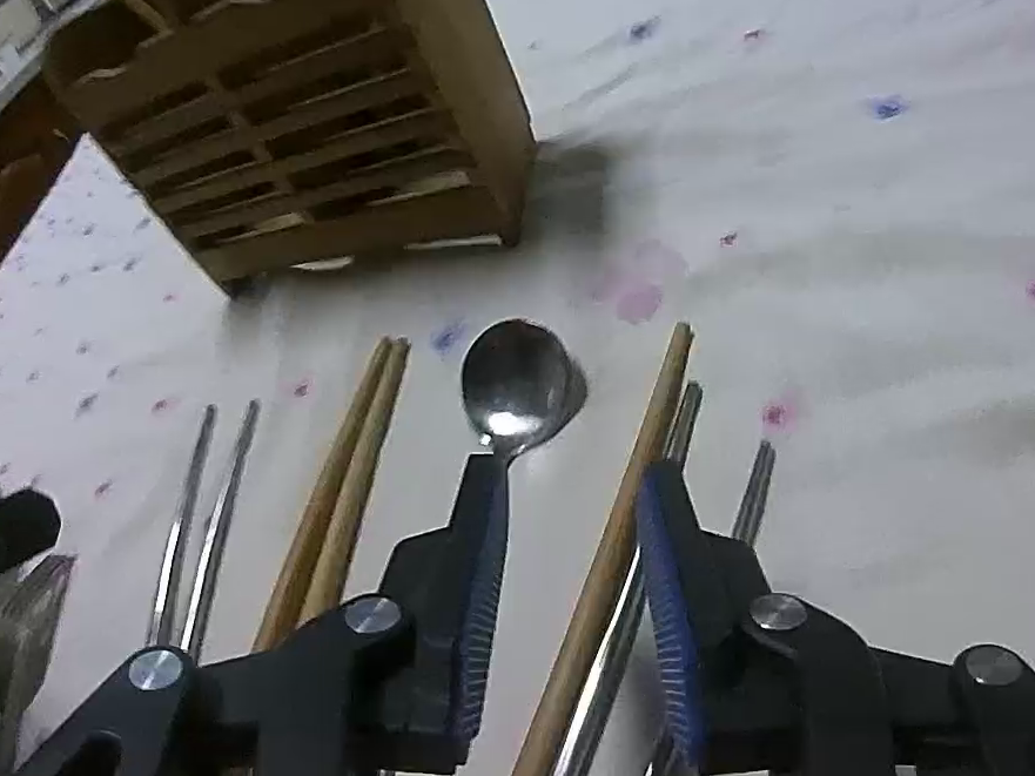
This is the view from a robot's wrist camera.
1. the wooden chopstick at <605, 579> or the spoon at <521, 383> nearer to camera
wooden chopstick
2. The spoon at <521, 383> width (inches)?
1.3
